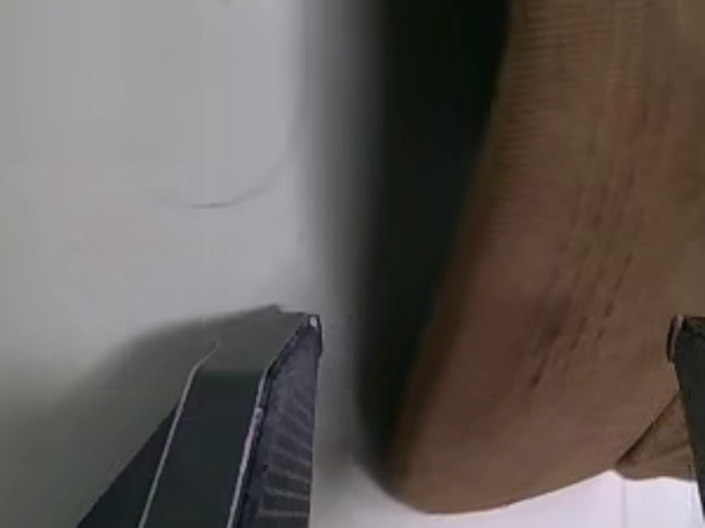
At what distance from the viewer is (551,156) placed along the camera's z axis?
101mm

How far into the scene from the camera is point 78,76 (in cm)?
8.2

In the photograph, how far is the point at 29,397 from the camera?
0.254 feet

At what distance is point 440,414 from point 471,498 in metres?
0.022

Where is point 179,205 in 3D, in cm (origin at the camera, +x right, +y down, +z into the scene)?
(-1.7, -0.6, 9.2)

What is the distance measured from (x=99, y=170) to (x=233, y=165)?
0.059ft

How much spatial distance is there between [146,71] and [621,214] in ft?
0.197

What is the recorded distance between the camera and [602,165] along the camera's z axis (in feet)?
0.354

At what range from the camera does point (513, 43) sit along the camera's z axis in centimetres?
9.9

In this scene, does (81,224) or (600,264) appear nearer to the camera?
(81,224)

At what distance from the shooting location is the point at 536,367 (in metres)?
0.114

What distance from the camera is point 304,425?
89 millimetres

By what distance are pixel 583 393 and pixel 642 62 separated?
0.044m

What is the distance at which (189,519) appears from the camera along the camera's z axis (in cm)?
6.5

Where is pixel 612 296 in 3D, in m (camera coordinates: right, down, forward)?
(0.033, 0.004, 0.120)

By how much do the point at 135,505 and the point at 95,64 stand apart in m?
0.040

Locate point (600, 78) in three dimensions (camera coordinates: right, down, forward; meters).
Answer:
(0.028, -0.021, 0.104)

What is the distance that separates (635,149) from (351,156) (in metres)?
0.035

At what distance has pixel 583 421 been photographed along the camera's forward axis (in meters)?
0.131
